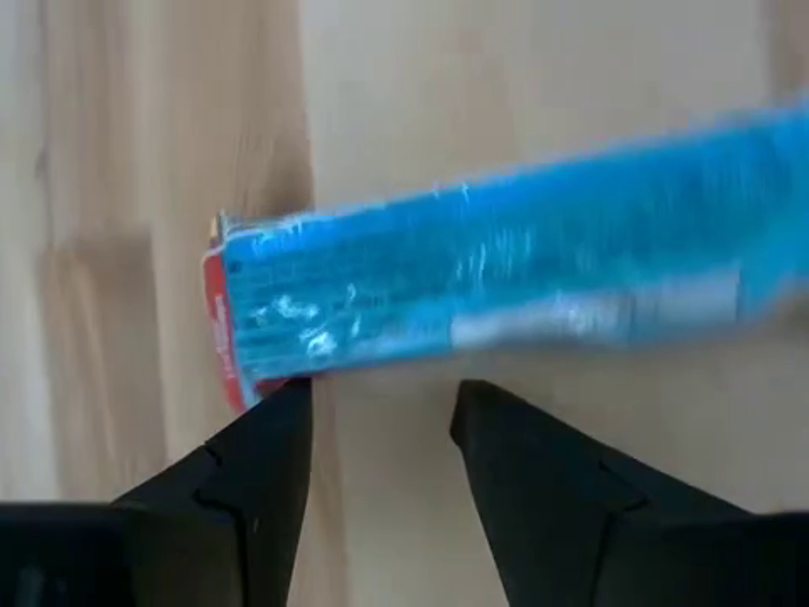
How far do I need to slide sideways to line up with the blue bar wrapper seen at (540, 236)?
0.9 in to the right, approximately.

